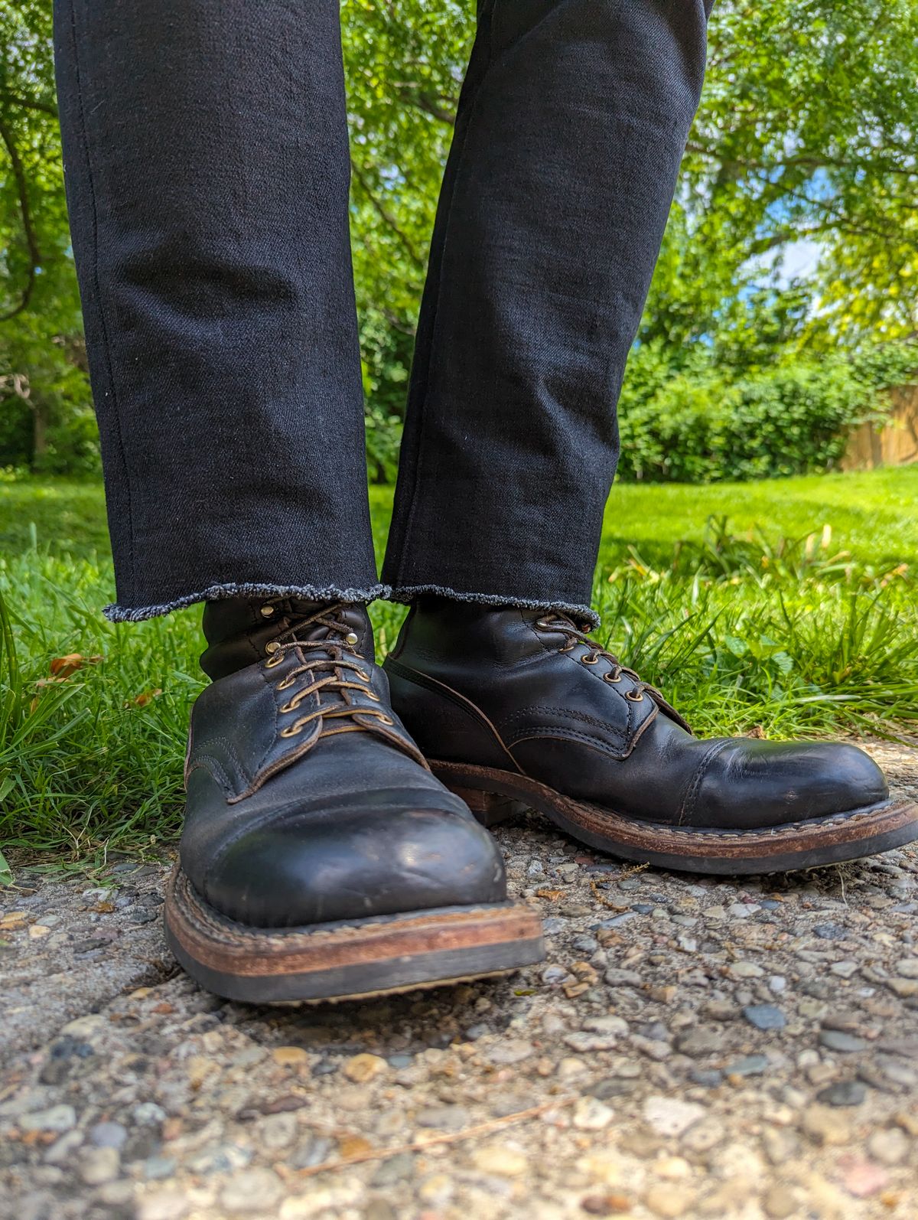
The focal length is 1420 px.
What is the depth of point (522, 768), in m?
0.642
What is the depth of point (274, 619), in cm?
57.9
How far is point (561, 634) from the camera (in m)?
0.648
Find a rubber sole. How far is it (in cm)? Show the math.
Position in the image: (347, 950)
Endpoints: (172, 950), (542, 947)
Span in the image = √((542 − 172)² + (950 − 947)²) = 370 px
True span ≈ 12.0 cm
Distance from the camera = focal length × true span / span in the image = 1420 × 12.0 / 370 = 46.1 cm
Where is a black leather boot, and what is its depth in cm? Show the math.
Position in the image: (323, 826)
Endpoints: (221, 603), (396, 987)
Span in the image = √((396 − 221)² + (987 − 603)²) = 422 px
True span ≈ 14.7 cm
Distance from the camera = focal length × true span / span in the image = 1420 × 14.7 / 422 = 49.5 cm
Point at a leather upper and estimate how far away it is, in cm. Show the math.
Position in the image: (597, 727)
Endpoints: (389, 657), (879, 800)
Span in the image = √((879 − 389)² + (800 − 657)²) = 510 px
True span ≈ 22.7 cm
Distance from the camera = focal length × true span / span in the image = 1420 × 22.7 / 510 = 63.2 cm
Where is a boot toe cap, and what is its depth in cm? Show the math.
Position in the image: (355, 868)
Endpoints: (206, 880), (499, 856)
Span in the image = √((499 − 206)² + (880 − 856)²) = 294 px
True span ≈ 9.9 cm
Distance from the camera = focal length × true span / span in the image = 1420 × 9.9 / 294 = 47.8 cm
